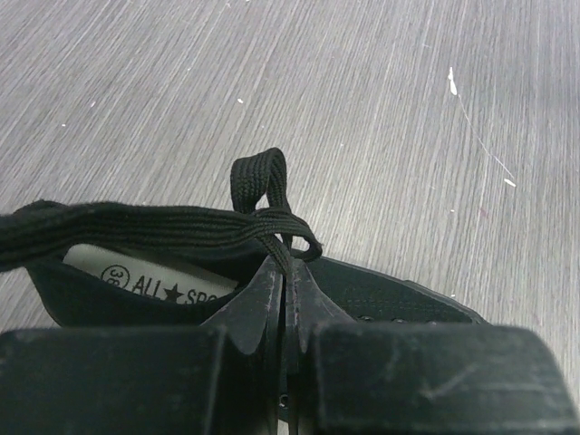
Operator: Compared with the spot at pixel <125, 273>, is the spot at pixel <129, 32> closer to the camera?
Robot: no
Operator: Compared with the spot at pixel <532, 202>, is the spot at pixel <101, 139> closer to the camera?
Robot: yes
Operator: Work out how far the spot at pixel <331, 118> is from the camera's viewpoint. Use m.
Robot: 0.269
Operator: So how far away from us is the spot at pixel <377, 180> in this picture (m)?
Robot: 0.256
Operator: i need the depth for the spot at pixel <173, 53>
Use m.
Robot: 0.267
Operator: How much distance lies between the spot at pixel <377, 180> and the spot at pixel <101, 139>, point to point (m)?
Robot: 0.173
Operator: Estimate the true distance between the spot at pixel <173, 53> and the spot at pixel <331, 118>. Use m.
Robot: 0.117
